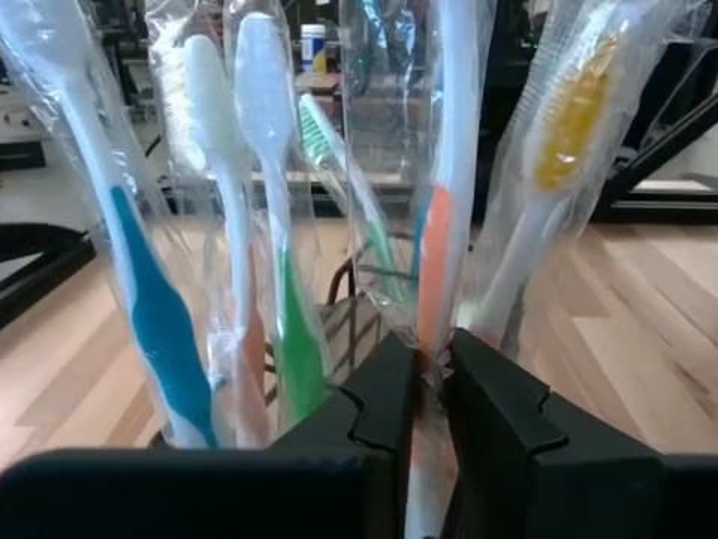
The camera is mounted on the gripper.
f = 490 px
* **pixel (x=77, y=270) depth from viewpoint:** 41.8 centimetres
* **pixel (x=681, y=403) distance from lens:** 26.5 centimetres
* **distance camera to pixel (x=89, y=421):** 26.3 centimetres
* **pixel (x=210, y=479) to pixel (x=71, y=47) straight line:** 8.7 centimetres
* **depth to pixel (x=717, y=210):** 51.4 centimetres
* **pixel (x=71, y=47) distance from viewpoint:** 8.9 centimetres
